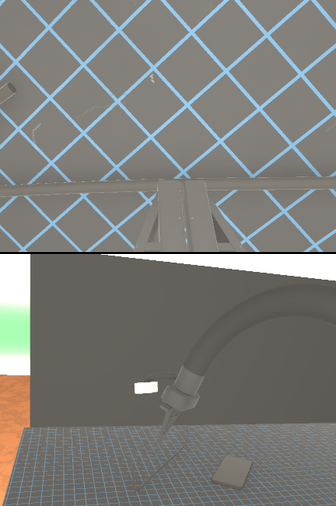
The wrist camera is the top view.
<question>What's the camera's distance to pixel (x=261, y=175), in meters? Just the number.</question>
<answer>0.164</answer>
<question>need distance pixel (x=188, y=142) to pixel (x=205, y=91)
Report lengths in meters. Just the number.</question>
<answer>0.022</answer>
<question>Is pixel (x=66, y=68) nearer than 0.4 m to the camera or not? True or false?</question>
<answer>True.</answer>
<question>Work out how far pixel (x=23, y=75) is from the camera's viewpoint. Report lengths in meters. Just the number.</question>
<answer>0.160</answer>
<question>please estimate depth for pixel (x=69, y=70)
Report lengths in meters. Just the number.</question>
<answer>0.159</answer>
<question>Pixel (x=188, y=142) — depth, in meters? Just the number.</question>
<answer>0.163</answer>
